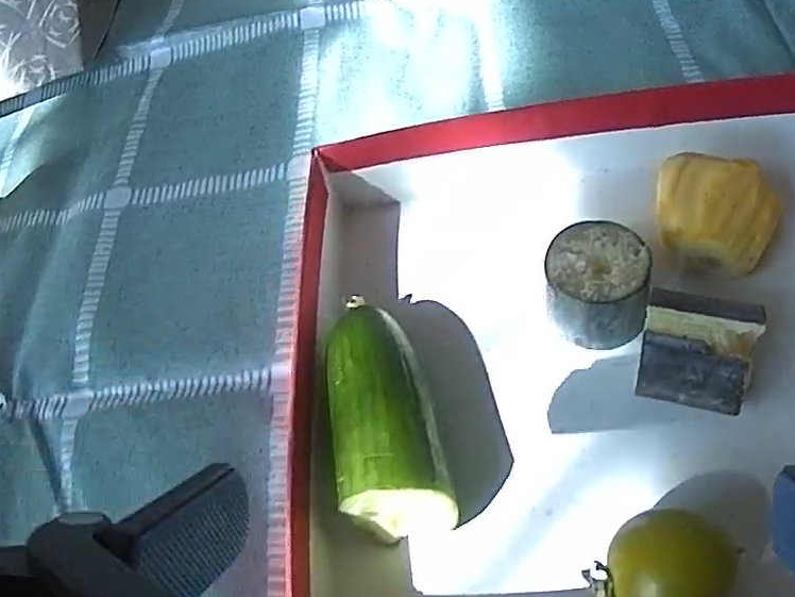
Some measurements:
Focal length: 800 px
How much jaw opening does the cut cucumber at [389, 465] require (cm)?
3.0
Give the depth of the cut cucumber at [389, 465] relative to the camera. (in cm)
21.4
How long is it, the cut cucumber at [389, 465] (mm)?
73
